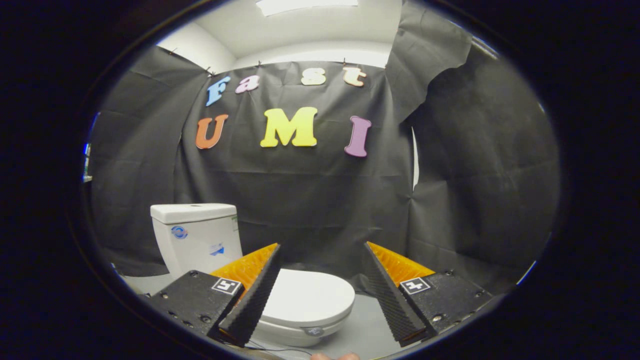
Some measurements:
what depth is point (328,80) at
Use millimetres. ~1020 millimetres.
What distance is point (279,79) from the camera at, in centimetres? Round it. ~101 centimetres.
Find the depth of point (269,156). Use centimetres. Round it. ~102 centimetres.
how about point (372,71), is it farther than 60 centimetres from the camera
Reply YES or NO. YES.
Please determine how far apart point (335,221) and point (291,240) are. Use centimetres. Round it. ~36 centimetres.
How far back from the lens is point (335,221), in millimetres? ~1083 millimetres.
